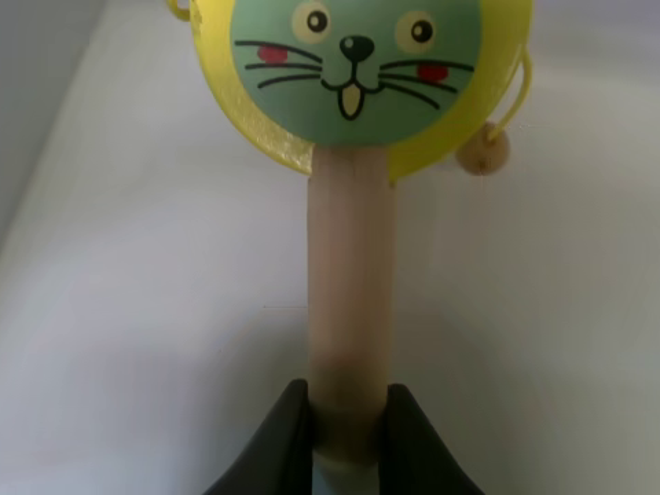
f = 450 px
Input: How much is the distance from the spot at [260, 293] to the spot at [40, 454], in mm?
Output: Around 59 mm, point to point.
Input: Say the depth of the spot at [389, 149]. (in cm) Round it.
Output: It's about 8 cm away.
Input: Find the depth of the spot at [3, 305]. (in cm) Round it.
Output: Roughly 11 cm from the viewpoint.
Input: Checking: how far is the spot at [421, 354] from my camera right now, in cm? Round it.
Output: 11 cm.
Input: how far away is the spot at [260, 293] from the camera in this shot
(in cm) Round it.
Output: The spot at [260, 293] sits about 11 cm away.
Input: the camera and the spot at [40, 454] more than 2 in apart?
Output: Yes
